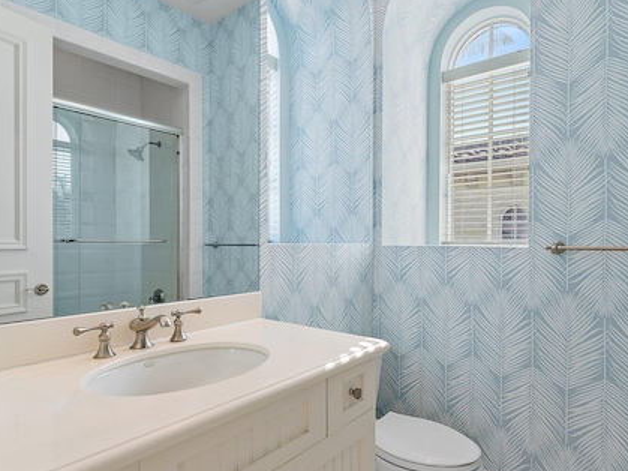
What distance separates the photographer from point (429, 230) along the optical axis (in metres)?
2.27

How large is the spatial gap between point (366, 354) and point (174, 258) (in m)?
0.65

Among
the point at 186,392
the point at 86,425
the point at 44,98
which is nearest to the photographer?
the point at 86,425

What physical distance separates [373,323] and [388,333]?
3.8 inches

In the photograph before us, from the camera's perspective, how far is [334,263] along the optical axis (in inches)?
72.5

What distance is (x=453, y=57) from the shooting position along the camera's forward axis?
2.23 metres

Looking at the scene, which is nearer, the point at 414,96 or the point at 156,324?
the point at 156,324

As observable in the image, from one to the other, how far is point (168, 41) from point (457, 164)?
5.15 feet

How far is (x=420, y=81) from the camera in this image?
2.24 metres

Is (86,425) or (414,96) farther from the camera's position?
(414,96)

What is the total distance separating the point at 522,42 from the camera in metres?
2.00

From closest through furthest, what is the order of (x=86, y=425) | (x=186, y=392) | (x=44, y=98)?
1. (x=86, y=425)
2. (x=186, y=392)
3. (x=44, y=98)

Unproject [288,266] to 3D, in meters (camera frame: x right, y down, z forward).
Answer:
(-0.09, 0.13, 1.68)

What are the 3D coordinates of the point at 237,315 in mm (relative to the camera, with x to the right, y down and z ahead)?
(-251, 274, 1411)

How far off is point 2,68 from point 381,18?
1.61m

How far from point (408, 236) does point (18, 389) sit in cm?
172

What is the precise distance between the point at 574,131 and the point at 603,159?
5.9 inches

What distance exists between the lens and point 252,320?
1442 mm

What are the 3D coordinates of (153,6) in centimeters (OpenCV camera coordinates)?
(-45, -65, 122)

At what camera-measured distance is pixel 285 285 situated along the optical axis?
1658 millimetres

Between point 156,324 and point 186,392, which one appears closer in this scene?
point 186,392

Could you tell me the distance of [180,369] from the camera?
3.65 feet

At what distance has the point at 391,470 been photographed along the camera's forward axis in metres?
1.37
